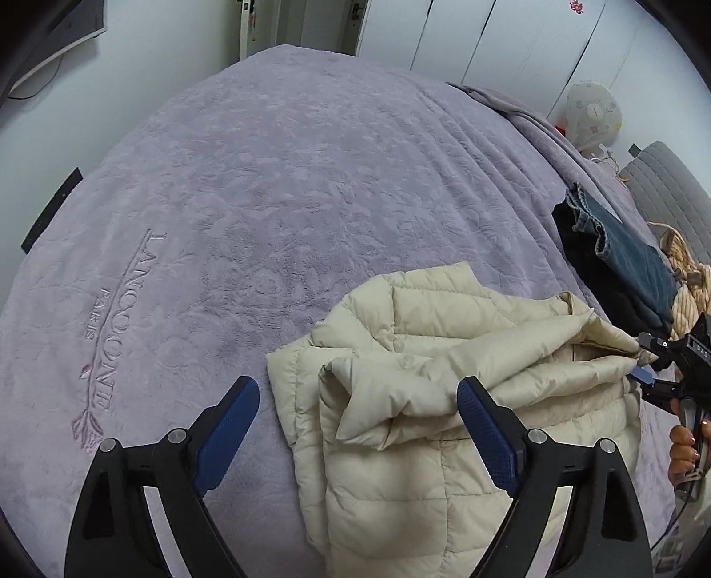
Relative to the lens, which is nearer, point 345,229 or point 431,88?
point 345,229

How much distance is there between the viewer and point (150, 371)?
17.1cm

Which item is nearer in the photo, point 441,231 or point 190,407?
point 190,407

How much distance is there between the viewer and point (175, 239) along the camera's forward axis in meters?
0.231

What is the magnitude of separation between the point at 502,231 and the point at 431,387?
0.300m

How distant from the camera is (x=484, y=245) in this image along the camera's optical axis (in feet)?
1.027

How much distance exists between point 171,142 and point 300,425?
46.0cm

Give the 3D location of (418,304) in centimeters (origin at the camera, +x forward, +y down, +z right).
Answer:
(21.2, 0.0, 4.9)

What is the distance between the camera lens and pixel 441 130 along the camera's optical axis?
18.93 inches

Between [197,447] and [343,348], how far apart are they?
0.123 meters

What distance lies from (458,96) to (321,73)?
1.613 ft

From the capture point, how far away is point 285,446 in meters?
0.170

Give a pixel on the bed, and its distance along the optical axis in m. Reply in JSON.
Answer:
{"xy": [276, 187], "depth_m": 0.293}

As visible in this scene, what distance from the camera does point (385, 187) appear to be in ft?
1.091

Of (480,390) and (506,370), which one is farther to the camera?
(506,370)

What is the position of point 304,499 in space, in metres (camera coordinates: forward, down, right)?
(0.138, 0.123, -0.033)

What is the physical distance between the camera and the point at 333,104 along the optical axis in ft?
1.493

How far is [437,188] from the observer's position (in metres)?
0.359
